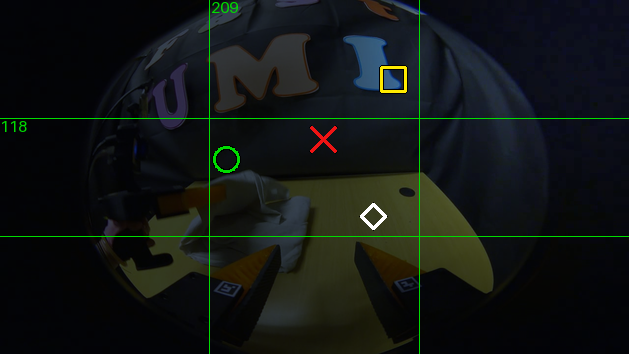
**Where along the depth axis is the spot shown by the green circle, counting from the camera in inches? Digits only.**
21.8

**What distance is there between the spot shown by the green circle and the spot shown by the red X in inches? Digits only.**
15.4

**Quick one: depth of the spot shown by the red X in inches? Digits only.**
19.7

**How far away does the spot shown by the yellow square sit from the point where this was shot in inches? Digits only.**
14.0

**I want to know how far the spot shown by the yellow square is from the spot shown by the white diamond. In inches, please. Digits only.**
19.1

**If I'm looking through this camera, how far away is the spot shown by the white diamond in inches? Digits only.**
15.7

